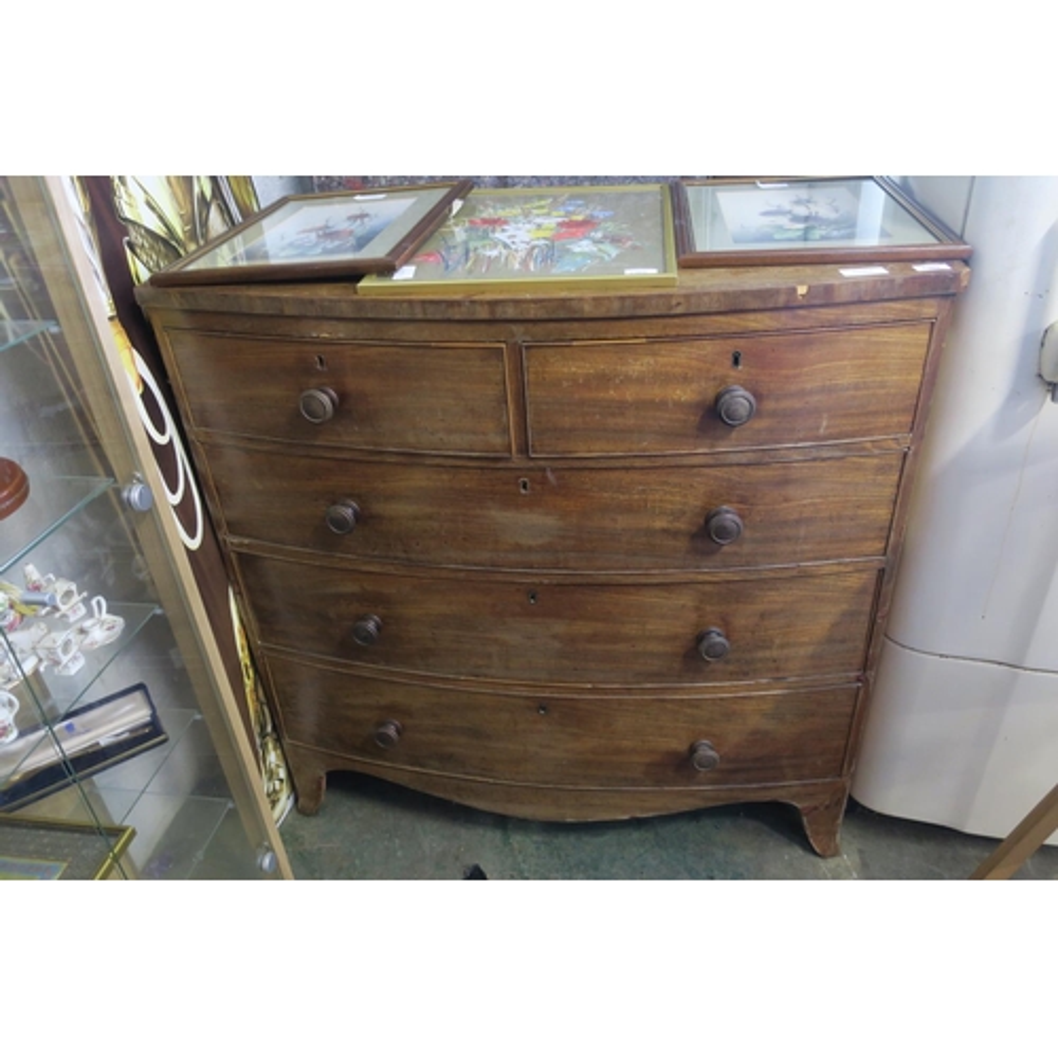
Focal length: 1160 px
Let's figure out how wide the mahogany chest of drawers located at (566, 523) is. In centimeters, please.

96.0 cm.

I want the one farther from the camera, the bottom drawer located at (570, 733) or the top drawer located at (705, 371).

The bottom drawer.

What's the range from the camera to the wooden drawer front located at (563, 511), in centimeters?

158.6 cm.

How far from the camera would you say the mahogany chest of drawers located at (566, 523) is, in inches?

62.8 in.

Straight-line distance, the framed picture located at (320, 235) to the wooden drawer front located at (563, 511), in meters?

0.540 m.

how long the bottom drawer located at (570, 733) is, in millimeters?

887 mm.

